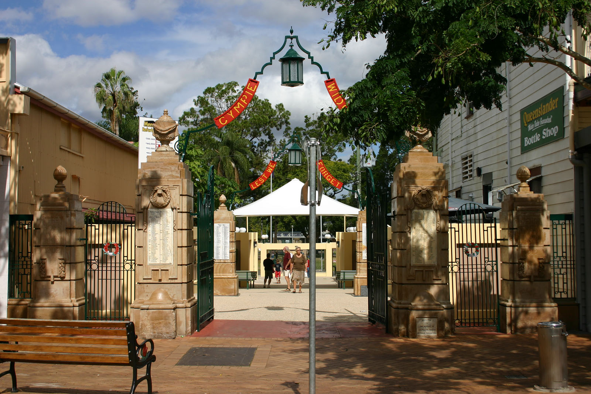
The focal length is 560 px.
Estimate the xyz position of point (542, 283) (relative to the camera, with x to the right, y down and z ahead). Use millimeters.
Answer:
(4874, 1706, 11094)

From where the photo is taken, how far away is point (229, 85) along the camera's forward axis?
47438 mm

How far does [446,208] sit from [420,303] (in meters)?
1.88

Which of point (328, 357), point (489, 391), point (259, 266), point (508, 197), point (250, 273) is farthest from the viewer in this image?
point (259, 266)

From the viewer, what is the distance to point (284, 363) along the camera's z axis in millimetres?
8703

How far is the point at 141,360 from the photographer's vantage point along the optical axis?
6.56 meters

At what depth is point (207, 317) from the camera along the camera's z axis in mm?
12156

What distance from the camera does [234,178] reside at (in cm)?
4272

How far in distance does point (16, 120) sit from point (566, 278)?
12.9 meters

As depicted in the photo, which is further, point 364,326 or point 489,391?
point 364,326

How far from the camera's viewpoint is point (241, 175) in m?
43.4

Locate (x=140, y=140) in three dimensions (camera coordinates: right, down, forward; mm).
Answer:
(-5054, -1848, 18375)

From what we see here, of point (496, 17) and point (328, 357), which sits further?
point (328, 357)

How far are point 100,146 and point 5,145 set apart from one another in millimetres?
7689

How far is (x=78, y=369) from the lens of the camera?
8242 mm

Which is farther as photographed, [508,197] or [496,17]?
[508,197]

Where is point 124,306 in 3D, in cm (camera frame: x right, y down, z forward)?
(-394, 253, 1298)

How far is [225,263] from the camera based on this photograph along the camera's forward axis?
1975 centimetres

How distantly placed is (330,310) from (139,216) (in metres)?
6.56

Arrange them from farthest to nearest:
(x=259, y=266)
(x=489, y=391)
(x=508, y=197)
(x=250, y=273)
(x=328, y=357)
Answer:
(x=259, y=266) > (x=250, y=273) > (x=508, y=197) > (x=328, y=357) > (x=489, y=391)

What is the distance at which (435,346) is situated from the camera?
9906mm

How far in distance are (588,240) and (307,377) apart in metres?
7.29

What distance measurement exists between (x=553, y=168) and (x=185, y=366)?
983 cm
